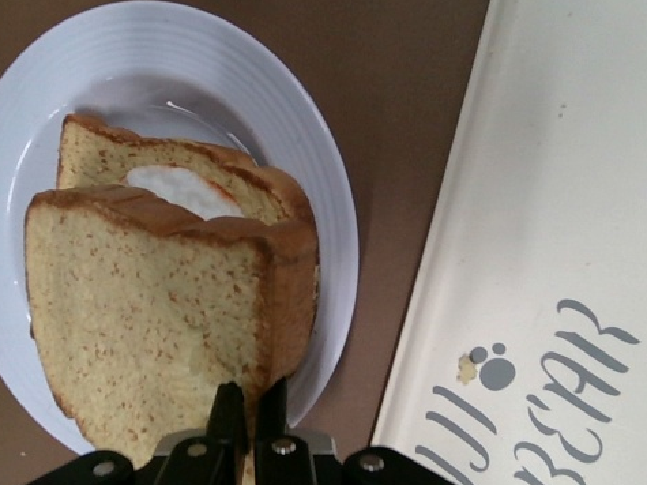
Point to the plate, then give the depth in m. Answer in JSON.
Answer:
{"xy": [15, 155], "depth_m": 0.255}

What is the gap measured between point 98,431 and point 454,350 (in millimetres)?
147

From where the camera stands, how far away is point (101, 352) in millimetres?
189

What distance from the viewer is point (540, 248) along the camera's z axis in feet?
0.700

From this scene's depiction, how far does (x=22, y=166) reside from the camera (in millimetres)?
256

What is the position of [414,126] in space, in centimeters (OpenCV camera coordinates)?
(3.8, -4.9, 22.1)

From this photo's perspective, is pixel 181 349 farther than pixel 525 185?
No

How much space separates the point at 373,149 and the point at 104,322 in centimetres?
12.9

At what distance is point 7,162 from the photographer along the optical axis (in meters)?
0.256

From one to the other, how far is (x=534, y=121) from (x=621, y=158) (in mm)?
34

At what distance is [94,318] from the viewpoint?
18.7 cm

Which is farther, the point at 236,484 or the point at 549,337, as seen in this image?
the point at 549,337

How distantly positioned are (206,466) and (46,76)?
0.210 metres

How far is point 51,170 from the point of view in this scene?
25.5 centimetres

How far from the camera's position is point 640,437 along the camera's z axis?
21.2 centimetres

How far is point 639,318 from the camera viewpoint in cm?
20.6

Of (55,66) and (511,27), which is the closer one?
(511,27)

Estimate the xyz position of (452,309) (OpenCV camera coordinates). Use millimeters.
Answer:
(54, 28, 226)
